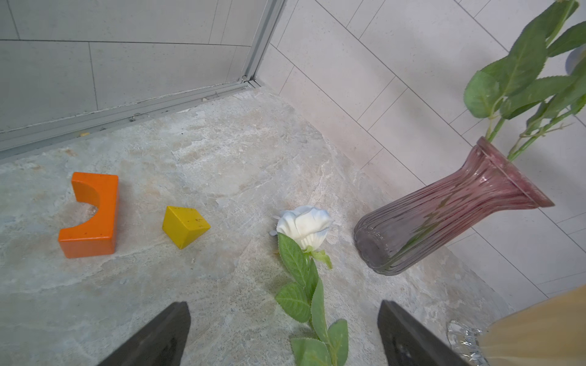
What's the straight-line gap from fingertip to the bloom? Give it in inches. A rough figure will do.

6 inches

